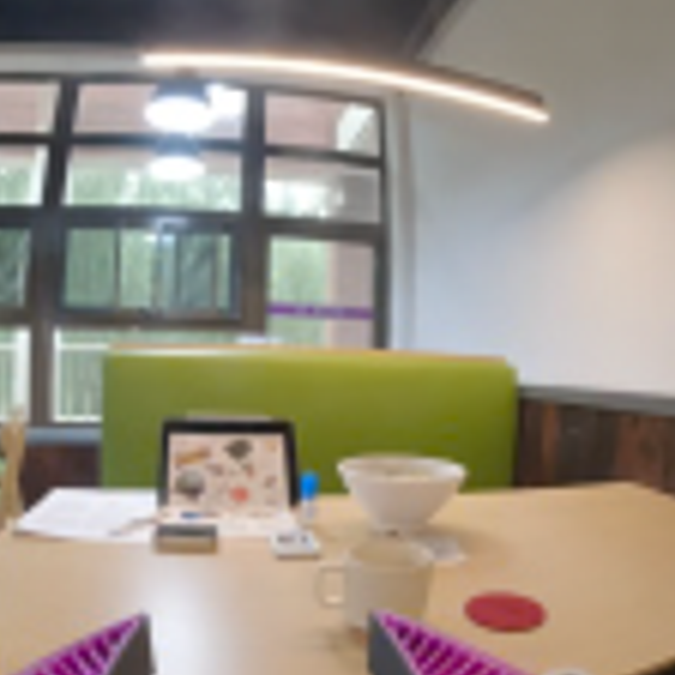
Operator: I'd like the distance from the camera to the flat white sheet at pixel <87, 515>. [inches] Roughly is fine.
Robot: The depth is 29 in.
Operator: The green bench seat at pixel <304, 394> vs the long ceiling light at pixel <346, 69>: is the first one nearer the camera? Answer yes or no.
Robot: No.
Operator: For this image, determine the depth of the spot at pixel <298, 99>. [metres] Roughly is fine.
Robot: It's 3.47 m away.
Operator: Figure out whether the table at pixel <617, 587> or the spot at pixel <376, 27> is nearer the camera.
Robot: The table at pixel <617, 587>, by the look of it.
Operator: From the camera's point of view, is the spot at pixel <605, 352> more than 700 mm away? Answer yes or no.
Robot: Yes.
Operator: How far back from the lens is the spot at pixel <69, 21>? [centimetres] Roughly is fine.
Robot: The camera is 254 cm from the spot at pixel <69, 21>.
